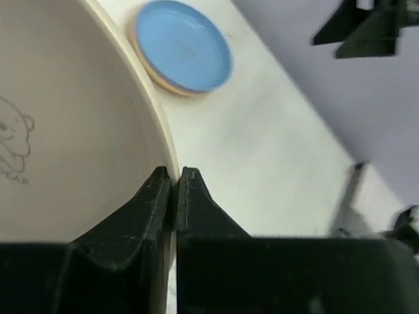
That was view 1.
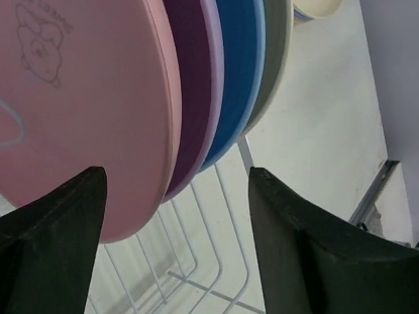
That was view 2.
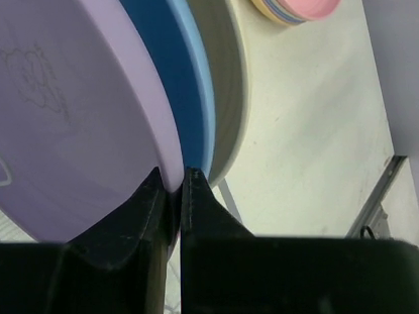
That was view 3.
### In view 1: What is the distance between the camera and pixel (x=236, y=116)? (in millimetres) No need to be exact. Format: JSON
{"value_mm": 786}

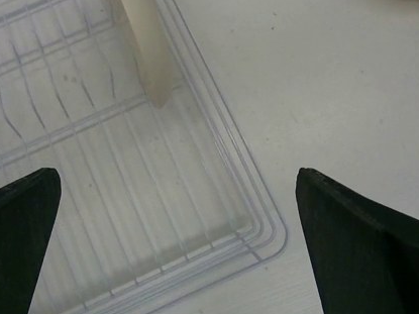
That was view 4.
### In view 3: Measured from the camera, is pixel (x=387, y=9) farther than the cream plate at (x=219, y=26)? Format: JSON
{"value": true}

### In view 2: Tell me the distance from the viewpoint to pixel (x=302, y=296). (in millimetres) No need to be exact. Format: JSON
{"value_mm": 80}

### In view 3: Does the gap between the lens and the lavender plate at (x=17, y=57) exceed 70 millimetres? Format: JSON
{"value": true}

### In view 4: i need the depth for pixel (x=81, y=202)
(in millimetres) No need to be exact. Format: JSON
{"value_mm": 454}

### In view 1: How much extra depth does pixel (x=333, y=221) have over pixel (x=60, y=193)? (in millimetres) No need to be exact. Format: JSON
{"value_mm": 699}

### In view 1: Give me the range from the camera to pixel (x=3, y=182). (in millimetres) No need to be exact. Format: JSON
{"value_mm": 187}

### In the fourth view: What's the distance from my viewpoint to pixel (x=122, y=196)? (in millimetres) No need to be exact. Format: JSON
{"value_mm": 455}

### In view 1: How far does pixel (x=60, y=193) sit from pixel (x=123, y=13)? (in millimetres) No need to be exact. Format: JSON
{"value_mm": 581}

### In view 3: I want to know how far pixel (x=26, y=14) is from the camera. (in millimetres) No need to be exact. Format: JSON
{"value_mm": 144}

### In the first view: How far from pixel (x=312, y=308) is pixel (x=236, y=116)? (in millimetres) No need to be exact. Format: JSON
{"value_mm": 761}

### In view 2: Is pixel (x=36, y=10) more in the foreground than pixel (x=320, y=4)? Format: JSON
{"value": true}

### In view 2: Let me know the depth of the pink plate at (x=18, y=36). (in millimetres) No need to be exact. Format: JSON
{"value_mm": 161}

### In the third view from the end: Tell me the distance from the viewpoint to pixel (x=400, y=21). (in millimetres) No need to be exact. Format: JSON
{"value_mm": 817}

